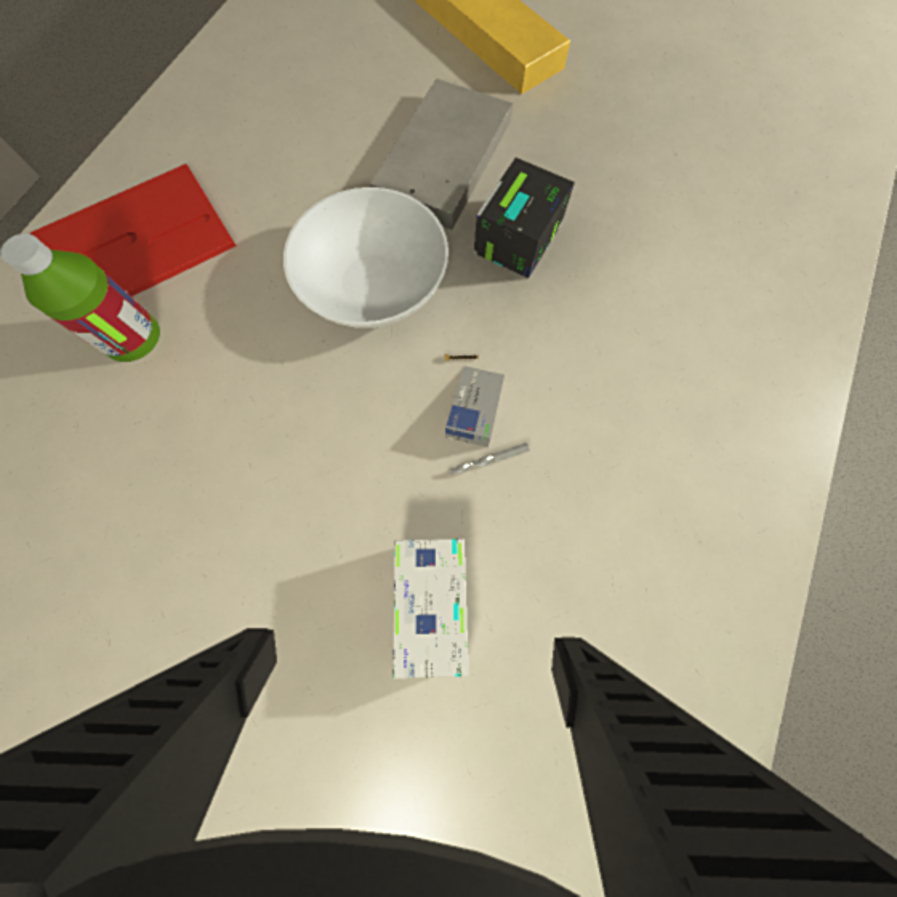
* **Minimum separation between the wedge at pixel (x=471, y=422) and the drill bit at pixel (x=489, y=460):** 0.009 meters
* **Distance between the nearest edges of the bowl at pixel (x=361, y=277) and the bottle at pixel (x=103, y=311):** 0.155 meters
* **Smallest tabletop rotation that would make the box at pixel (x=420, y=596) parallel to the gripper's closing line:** 87 deg
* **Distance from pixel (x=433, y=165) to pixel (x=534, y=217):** 0.156 meters
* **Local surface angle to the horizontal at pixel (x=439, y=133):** 0 deg
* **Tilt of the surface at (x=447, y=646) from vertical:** 90 deg
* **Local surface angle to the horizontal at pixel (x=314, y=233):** 58 deg
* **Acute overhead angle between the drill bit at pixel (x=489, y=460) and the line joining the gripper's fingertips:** 20 deg
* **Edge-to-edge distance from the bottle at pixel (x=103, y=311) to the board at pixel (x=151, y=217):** 0.016 meters
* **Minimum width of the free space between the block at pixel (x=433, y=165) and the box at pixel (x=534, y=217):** 0.038 meters
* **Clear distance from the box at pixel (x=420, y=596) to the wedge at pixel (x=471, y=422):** 0.101 meters
